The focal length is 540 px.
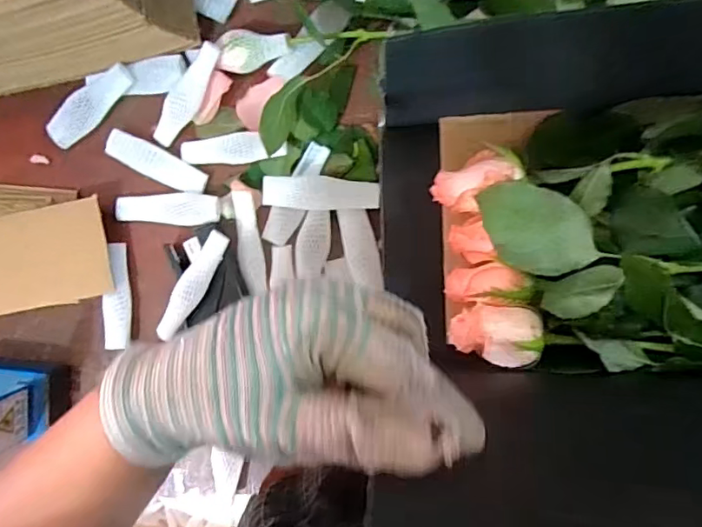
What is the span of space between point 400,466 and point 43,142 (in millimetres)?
422

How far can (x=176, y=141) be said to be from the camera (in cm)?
43.5

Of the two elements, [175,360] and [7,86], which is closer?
[175,360]

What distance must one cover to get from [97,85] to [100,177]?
0.246ft

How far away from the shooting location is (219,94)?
0.424m

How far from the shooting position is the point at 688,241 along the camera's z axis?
11.31 inches

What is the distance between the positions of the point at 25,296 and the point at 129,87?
289mm

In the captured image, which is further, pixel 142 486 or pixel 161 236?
pixel 161 236

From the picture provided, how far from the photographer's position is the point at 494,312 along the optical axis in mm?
300

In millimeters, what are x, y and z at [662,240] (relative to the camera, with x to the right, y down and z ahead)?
(161, -12, 289)

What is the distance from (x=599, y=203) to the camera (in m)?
0.297

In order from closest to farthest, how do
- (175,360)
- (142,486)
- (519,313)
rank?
(175,360) < (142,486) < (519,313)

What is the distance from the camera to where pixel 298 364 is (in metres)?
0.193

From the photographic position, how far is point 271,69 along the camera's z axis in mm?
419

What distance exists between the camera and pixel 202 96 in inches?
16.69

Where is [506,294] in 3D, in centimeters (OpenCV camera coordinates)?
(8.7, 1.7, 30.6)

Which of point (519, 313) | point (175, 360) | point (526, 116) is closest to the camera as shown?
point (175, 360)

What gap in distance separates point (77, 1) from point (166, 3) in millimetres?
84

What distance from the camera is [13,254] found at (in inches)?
21.55

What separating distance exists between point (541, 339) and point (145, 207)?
325mm

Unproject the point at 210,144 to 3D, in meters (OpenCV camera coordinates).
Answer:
(-0.116, -0.098, 0.435)

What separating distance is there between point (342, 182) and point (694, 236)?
237 mm

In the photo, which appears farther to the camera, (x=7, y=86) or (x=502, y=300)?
(x=7, y=86)
